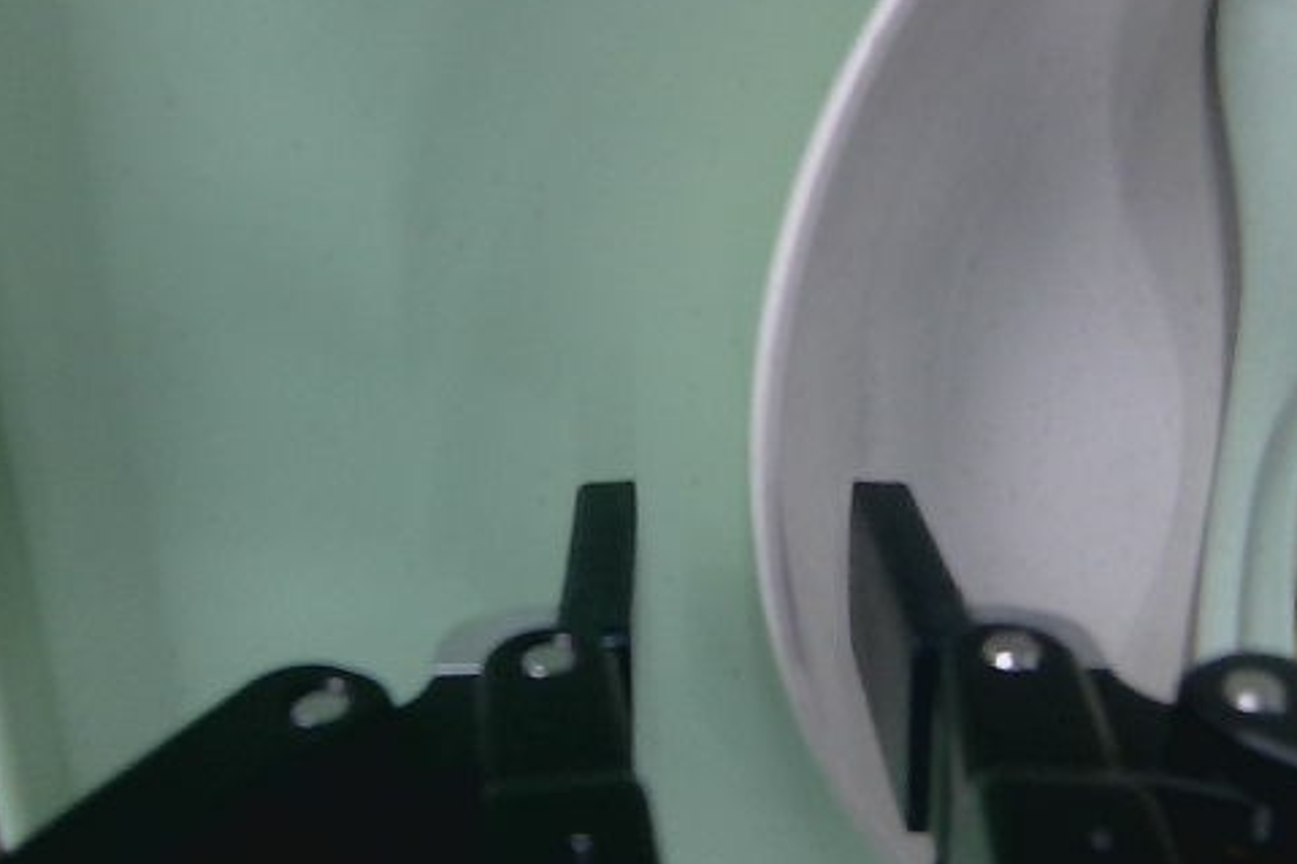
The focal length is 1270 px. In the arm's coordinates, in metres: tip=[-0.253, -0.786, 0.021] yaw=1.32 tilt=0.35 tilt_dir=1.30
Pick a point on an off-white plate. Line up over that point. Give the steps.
Off-white plate: at (1000, 320)
Spot straight below the gripper: (749, 571)
Gap right in the picture ~ 0.050 m
Gap up in the picture ~ 0.022 m
Picture right, in the arm's axes = (cos(yaw), sin(yaw)) = (cos(1.32), sin(1.32)) = (0.248, 0.969)
Picture up, in the arm's axes = (-sin(yaw), cos(yaw)) = (-0.969, 0.248)
Move = gap right * picture right + gap up * picture up = 0.050 * (0.248, 0.969) + 0.022 * (-0.969, 0.248) = (-0.009, 0.054) m
New position = tip + move = (-0.253, -0.786) + (-0.009, 0.054) = (-0.262, -0.732) m
Distance to move = sqrt((-0.009)**2 + 0.054**2) = 0.055 m
Lined up to begin with (within 0.02 m)? 0.055 >= 0.02, so no
